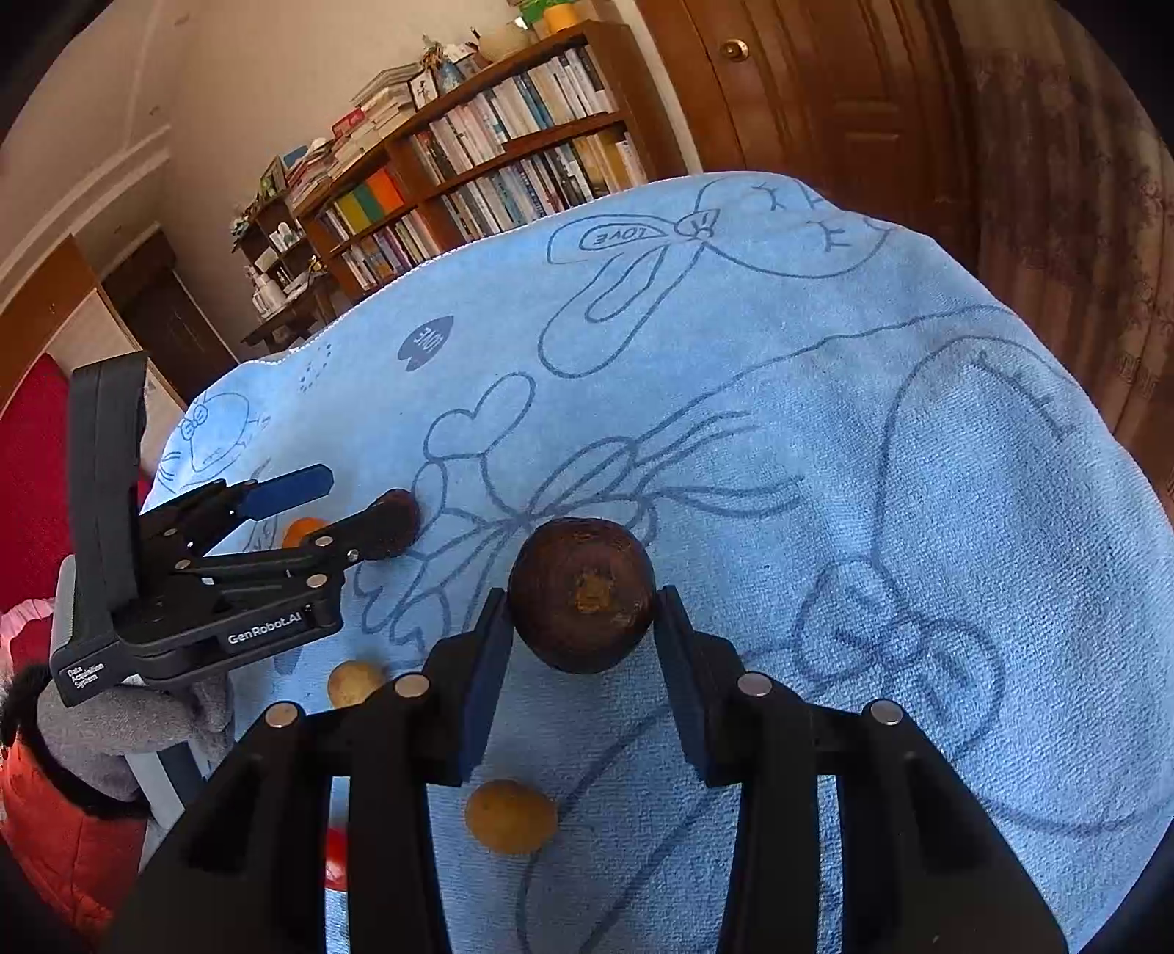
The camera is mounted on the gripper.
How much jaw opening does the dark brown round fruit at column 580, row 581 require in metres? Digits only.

0.038

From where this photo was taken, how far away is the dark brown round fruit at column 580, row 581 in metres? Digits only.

0.112

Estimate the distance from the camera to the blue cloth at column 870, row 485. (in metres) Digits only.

0.136

